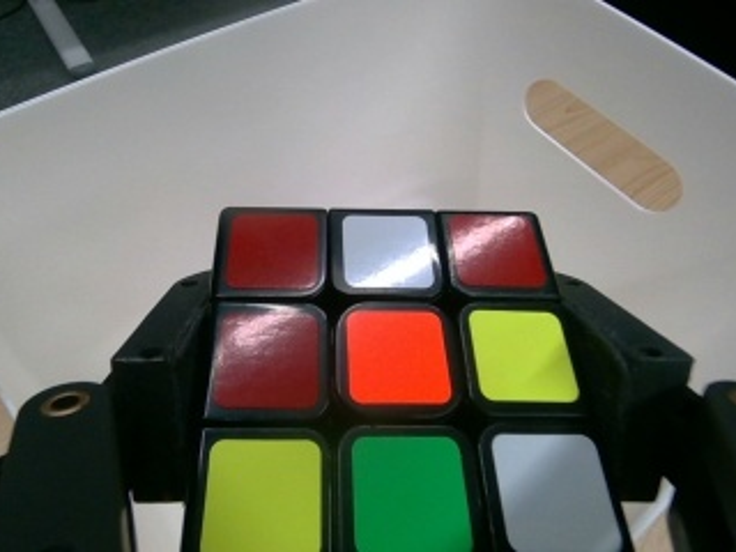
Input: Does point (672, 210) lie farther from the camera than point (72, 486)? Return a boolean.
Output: true
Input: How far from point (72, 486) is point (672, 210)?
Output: 23.9 centimeters
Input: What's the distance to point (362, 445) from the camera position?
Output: 7.2 centimeters
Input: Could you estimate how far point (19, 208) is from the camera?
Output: 15.8 centimeters
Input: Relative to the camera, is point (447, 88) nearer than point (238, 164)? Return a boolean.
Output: false
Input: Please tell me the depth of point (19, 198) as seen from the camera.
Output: 15.7 centimeters
